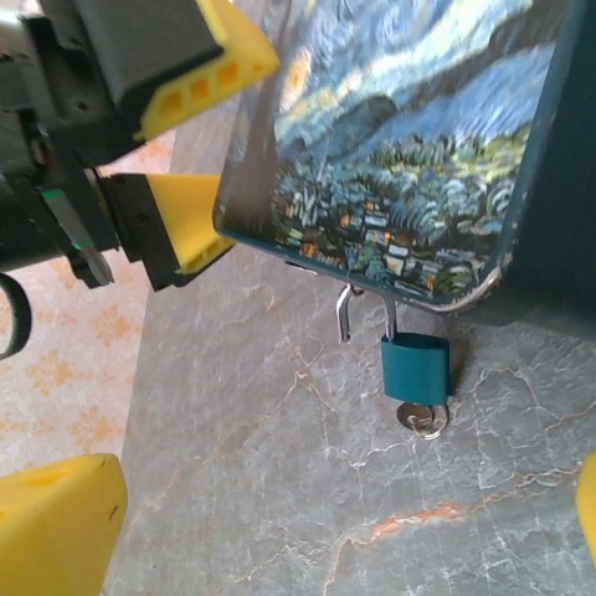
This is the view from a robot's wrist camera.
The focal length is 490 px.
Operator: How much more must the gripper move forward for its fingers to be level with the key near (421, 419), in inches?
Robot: 3.2 in.
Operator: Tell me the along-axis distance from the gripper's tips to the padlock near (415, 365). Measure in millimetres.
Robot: 77 mm.
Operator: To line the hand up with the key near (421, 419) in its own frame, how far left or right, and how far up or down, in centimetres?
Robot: Right: 2.8 cm and down: 5.6 cm.
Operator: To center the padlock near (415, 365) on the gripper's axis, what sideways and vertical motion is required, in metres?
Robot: Right: 0.023 m and down: 0.027 m.
